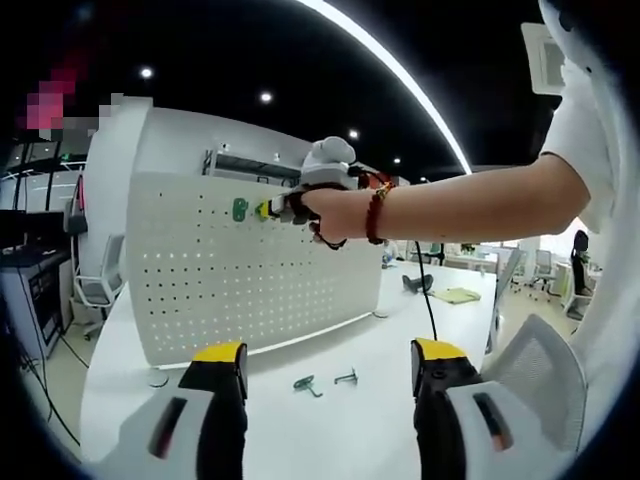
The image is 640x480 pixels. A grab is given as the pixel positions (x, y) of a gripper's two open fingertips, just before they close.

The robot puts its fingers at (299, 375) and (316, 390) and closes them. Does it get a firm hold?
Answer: Yes

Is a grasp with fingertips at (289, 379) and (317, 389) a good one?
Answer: Yes

